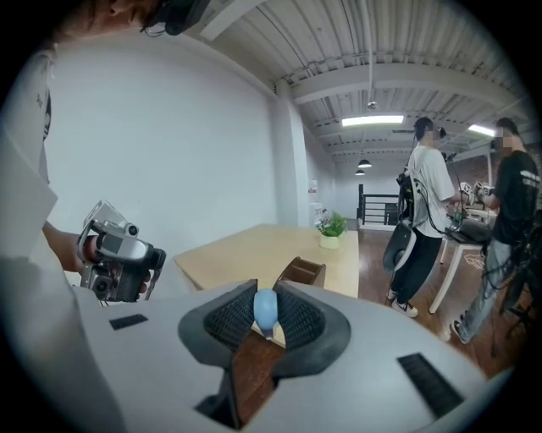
**Question:** Quick check: how far is the spot at pixel [273, 184] from the spot at pixel [211, 213] (inches)?
**Answer:** The spot at pixel [211, 213] lies at a distance from the spot at pixel [273, 184] of about 38.4 in.

**Question:** Report the point-to-point distance between the spot at pixel [283, 262] and the spot at pixel [230, 222]. [inches]
**Answer:** The 3D distance between the spot at pixel [283, 262] and the spot at pixel [230, 222] comes to 27.8 in.

**Question:** Which one is deeper in the image, the spot at pixel [283, 262] or the spot at pixel [211, 213]?
**Answer:** Of the spot at pixel [211, 213] and the spot at pixel [283, 262], the one sitting further away is the spot at pixel [211, 213].

**Question:** I'd like to know which is nearer the camera: the spot at pixel [273, 184] or the spot at pixel [230, 222].
**Answer:** Of the spot at pixel [273, 184] and the spot at pixel [230, 222], the lower depth value goes to the spot at pixel [230, 222].

**Question:** I'd like to know which is nearer the camera: the spot at pixel [265, 218] or the spot at pixel [189, 175].
**Answer:** Of the spot at pixel [265, 218] and the spot at pixel [189, 175], the one in front from the camera's view is the spot at pixel [189, 175].

